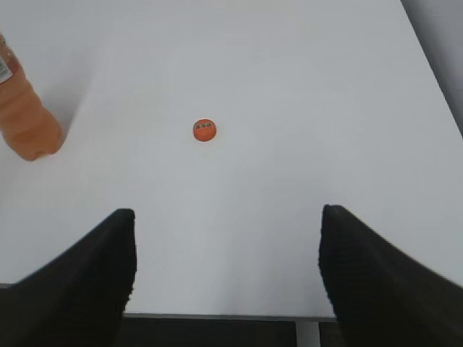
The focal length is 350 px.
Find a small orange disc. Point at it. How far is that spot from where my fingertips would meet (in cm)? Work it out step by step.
Where the fingertips would meet: pixel (229, 234), depth ≈ 12.1 cm
Small orange disc: pixel (205, 129), depth ≈ 45.1 cm
Ahead = object depth - fingertip depth = 45.1 - 12.1 = 33.0 cm
Right of the fingertips ≈ -3.4 cm
Down from the fingertips ≈ -6.4 cm
Total distance = sqrt(ahead^2 + right^2 + down^2) = sqrt(33.0^2 + (-3.4)^2 + (-6.4)^2) = 33.8 cm
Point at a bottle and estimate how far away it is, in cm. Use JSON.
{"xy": [30, 128], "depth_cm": 41.8}
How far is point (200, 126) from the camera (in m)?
0.451
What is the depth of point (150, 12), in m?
0.634
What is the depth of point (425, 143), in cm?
44.4
